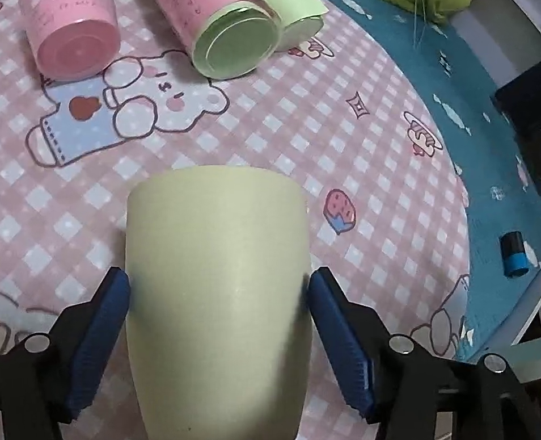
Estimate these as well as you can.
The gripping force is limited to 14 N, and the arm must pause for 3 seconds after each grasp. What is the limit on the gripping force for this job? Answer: The gripping force is limited to 14 N.
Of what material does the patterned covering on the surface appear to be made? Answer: Printed fabric
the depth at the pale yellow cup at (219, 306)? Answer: ~10.0 centimeters.
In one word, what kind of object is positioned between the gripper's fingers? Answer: Cup
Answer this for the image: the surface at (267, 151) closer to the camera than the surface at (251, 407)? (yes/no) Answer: No.
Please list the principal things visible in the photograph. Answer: Cups, patterned cloth, gripper fingers
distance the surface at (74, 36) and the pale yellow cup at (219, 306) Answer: ~16.8 centimeters.
